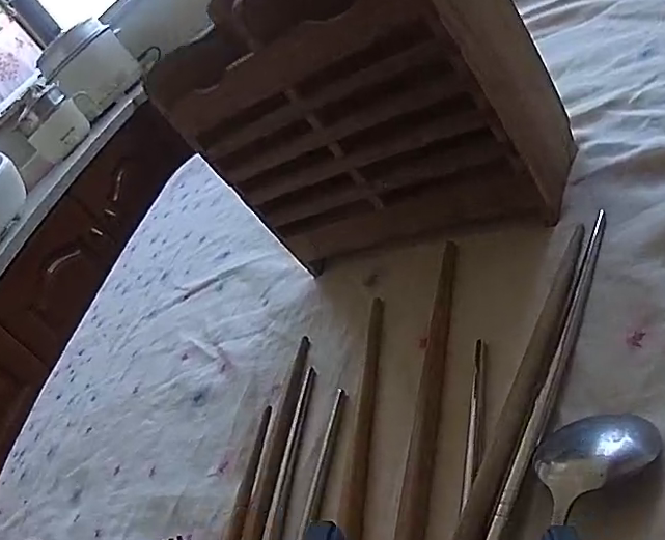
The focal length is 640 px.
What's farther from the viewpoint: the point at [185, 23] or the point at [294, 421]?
point at [185, 23]
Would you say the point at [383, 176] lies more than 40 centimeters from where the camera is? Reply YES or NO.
NO
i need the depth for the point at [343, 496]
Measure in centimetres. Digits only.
20.2
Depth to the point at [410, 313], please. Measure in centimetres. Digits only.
26.0
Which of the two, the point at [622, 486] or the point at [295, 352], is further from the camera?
point at [295, 352]
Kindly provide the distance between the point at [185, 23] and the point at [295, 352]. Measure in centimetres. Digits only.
195.0
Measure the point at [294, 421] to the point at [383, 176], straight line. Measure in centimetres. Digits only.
10.7
